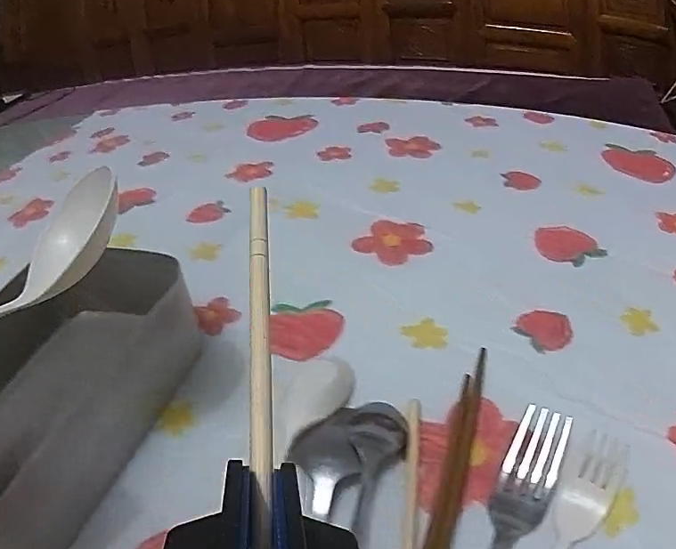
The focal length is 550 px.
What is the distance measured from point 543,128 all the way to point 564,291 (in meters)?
0.286

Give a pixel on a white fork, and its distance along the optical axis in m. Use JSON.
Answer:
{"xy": [585, 498], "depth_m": 0.209}

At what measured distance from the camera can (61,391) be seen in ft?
0.954

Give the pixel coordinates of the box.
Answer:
(51, 422)

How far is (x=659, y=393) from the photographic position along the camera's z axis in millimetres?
255

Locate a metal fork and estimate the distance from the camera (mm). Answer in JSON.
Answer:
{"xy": [525, 465], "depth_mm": 227}

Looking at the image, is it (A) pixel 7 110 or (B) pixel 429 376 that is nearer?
(B) pixel 429 376

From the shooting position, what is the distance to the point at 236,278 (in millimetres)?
369

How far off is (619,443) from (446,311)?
12.9 cm

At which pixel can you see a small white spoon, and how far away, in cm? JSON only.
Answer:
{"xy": [316, 399], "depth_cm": 26.9}

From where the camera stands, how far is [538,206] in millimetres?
416

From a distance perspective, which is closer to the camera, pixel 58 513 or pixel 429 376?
pixel 58 513

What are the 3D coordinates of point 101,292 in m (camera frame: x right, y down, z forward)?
(-0.150, 0.009, 0.329)

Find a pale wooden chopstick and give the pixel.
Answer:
(260,369)

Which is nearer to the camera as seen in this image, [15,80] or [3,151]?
[3,151]

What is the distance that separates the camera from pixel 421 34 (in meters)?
1.184

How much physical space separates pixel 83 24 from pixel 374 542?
179.6cm

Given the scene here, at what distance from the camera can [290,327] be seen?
1.059ft

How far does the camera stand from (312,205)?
0.443m

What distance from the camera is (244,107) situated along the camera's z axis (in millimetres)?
689

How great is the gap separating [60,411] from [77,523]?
0.085 meters

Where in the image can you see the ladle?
(70, 243)

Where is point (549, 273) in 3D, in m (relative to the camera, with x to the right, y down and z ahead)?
(0.140, -0.004, 0.345)
